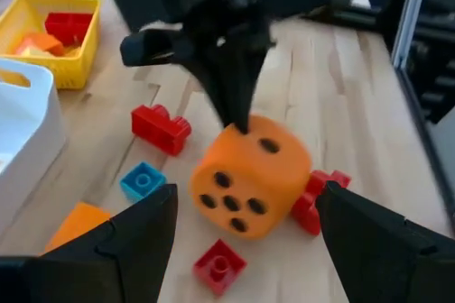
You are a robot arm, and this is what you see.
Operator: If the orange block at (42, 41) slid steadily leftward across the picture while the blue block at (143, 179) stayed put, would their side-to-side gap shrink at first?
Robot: no
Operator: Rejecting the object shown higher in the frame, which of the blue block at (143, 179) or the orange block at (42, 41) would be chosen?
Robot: the blue block
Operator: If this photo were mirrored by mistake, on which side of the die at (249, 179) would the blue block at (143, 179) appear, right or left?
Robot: right
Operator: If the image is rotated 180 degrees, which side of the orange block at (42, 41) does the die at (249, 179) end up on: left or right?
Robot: left
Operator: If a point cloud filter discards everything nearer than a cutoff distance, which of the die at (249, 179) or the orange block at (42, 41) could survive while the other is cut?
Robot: the orange block
